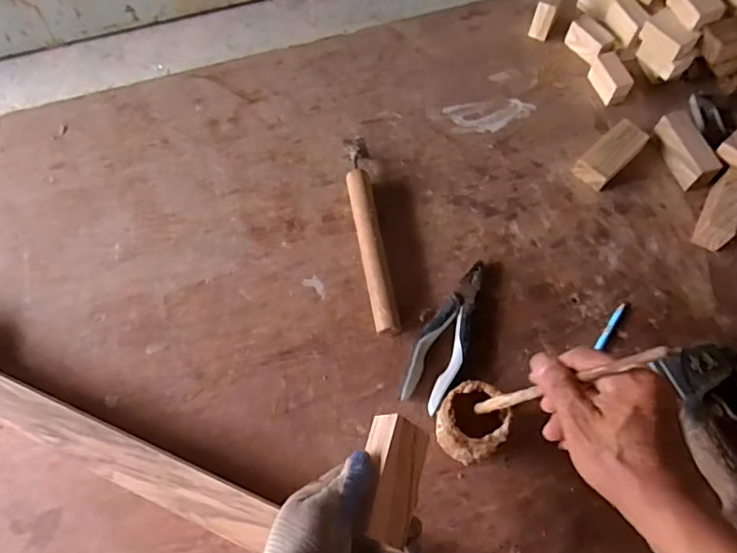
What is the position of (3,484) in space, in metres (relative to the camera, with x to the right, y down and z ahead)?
(-0.412, 0.234, 0.587)

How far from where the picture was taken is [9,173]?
2.522 feet

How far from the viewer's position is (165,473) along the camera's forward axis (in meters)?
0.535

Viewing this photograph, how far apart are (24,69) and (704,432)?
2417mm

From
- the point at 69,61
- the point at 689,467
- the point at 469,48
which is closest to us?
the point at 689,467

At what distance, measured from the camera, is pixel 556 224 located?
70.9 centimetres

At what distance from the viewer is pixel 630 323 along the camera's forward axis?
640 millimetres

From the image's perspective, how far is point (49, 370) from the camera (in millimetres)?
643

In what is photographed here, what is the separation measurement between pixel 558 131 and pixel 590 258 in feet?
0.704

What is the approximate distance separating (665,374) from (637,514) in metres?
0.252

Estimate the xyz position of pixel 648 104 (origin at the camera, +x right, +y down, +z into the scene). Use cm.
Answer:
(42.4, -26.1, 78.9)

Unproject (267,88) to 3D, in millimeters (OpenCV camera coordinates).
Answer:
(-158, -293, 813)

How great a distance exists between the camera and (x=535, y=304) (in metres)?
0.658

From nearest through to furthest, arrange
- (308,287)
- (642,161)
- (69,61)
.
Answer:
(308,287) → (642,161) → (69,61)

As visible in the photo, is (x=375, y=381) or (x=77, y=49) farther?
(x=77, y=49)

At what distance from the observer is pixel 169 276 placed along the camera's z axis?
2.266ft

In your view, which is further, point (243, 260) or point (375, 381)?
point (243, 260)

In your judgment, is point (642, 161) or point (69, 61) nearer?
point (642, 161)

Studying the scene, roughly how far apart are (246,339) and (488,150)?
43.3cm

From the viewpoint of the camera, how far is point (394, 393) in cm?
61.2

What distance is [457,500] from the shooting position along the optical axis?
55.8 centimetres

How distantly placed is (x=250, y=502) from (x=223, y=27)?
200.6cm

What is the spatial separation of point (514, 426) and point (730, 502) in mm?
213
